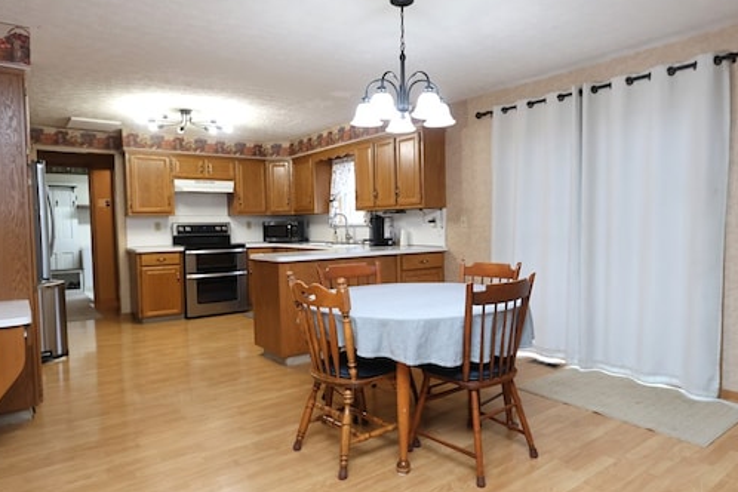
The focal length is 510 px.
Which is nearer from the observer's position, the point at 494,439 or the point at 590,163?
the point at 494,439

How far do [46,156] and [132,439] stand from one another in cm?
468

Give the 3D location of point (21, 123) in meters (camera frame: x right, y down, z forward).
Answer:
(-1.95, -0.69, 3.03)

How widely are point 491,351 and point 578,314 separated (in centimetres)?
183

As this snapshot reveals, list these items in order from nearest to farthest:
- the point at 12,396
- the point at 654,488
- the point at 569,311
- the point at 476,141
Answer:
the point at 654,488 < the point at 12,396 < the point at 569,311 < the point at 476,141

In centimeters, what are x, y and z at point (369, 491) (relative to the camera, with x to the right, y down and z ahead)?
(1, 103, 214)

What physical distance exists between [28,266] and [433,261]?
312 centimetres

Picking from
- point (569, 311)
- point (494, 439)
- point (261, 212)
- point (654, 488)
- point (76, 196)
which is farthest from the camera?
point (76, 196)

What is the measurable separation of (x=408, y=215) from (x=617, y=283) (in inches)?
94.5

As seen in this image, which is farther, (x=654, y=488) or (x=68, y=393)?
(x=68, y=393)

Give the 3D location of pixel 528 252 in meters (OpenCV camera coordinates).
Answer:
(1.30, 0.06, 4.05)

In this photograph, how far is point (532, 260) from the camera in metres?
4.02

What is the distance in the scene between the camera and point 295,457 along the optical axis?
2478 mm

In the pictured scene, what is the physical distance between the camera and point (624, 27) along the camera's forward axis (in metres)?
2.90

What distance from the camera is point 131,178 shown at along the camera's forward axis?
241 inches

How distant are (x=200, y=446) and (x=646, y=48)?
3591 millimetres

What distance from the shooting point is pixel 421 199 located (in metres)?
4.72

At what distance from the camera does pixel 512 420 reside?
2.67m

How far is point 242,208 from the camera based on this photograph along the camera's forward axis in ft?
22.6

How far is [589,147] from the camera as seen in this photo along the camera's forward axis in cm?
357

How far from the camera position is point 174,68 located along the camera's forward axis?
3770mm

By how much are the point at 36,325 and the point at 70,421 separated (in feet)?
1.97

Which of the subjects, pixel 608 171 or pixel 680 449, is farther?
pixel 608 171
